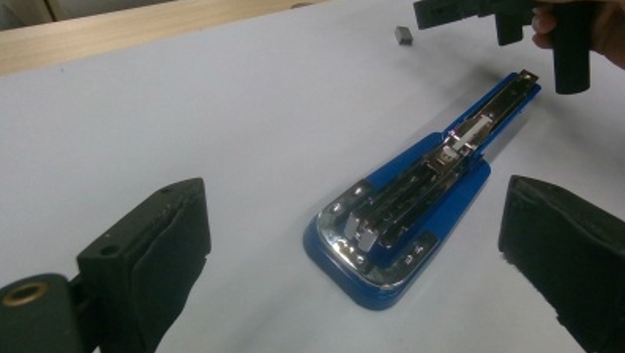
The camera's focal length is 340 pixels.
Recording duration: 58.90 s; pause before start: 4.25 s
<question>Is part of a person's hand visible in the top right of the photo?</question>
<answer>Yes, part of a hand is visible there, holding a dark object.</answer>
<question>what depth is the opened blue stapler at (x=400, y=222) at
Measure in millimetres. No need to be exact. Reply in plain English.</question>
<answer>Approximately 162 millimeters.</answer>
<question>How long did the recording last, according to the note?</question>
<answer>The recording lasted 58.90 s.</answer>
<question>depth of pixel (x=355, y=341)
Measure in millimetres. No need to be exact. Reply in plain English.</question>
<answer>Roughly 153 millimeters.</answer>
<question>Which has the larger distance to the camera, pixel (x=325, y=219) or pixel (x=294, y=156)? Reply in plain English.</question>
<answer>Pixel (x=294, y=156) is the farther one.</answer>
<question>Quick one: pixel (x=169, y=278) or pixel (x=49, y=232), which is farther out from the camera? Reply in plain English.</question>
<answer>Pixel (x=49, y=232) is more distant.</answer>
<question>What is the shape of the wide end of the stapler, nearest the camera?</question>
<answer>Rectangular with rounded corners</answer>
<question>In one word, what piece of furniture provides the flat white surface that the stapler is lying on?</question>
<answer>Table</answer>
